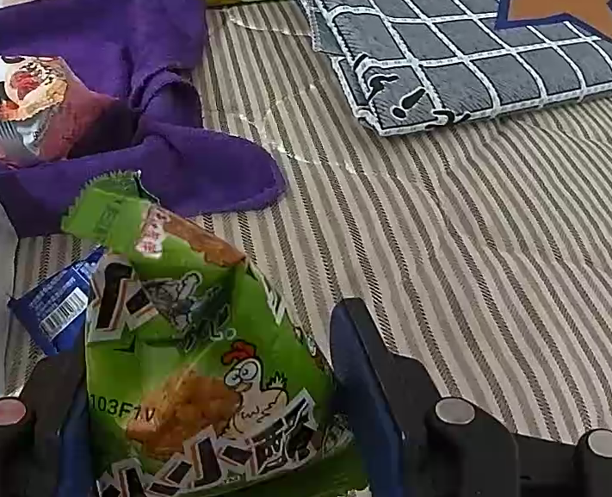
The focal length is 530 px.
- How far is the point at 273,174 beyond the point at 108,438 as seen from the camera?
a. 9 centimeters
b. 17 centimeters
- b
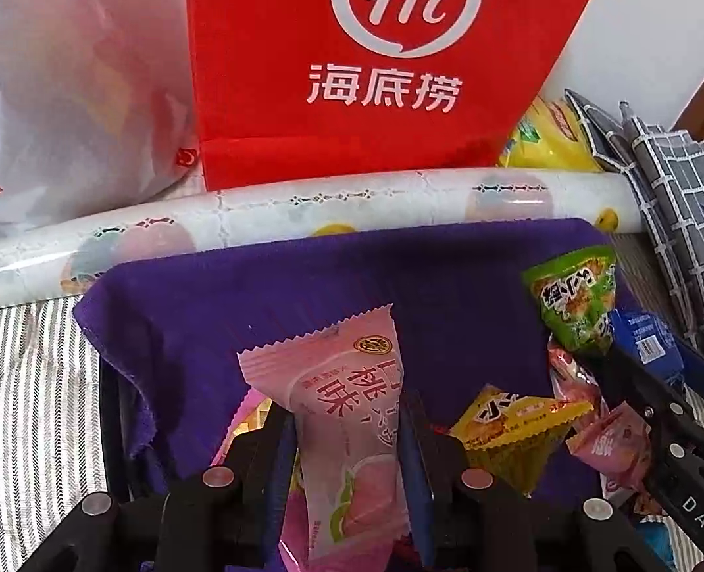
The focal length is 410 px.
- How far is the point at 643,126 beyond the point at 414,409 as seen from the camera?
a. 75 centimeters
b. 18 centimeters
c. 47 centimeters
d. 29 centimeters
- b
